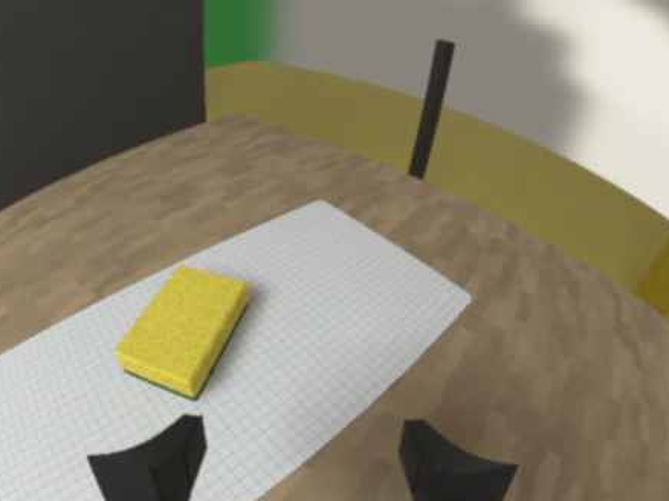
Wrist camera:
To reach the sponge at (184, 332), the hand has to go left.
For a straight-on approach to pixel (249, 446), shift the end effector 3.5 cm left and 7.1 cm down.
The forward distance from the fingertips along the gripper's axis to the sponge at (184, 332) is 11.9 cm.
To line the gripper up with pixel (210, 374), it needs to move 6.7 cm left.
